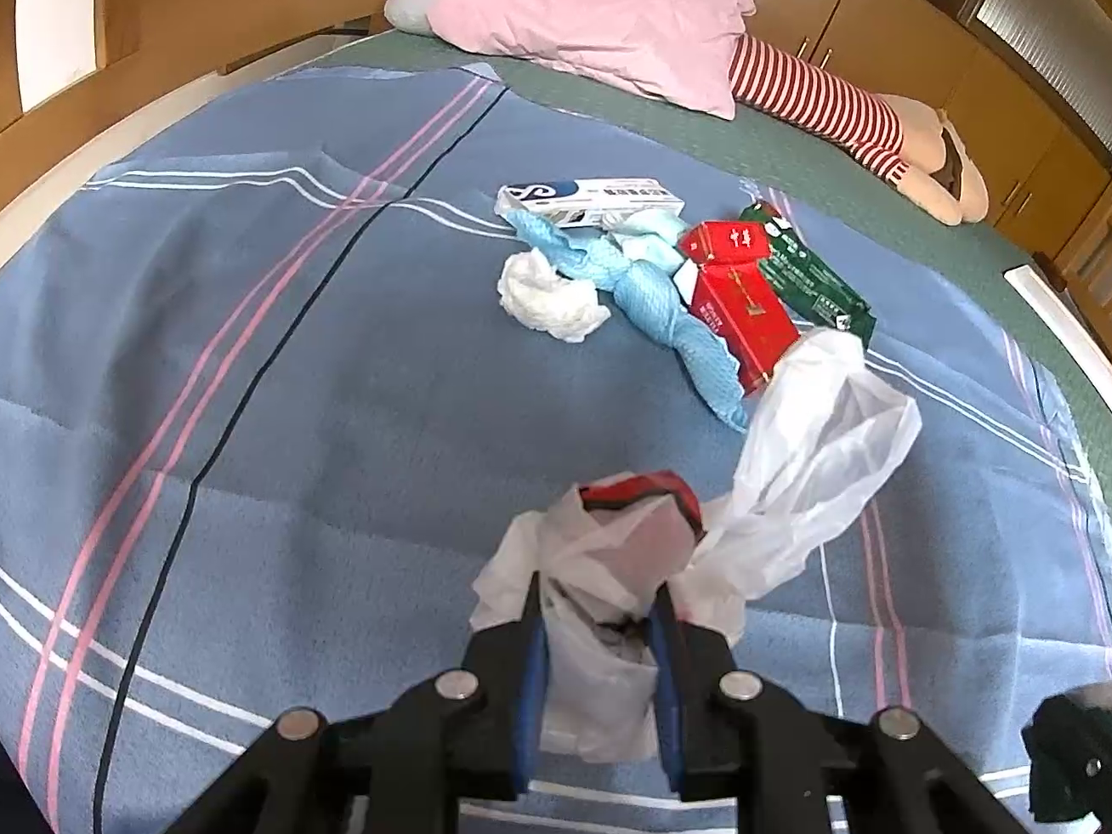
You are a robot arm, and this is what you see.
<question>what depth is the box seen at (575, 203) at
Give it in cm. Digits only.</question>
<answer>31.6</answer>
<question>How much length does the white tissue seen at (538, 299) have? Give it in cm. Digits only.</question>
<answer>5.8</answer>
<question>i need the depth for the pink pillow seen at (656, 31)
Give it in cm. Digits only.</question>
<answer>59.6</answer>
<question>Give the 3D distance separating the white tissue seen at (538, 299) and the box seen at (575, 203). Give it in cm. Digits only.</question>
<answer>10.8</answer>
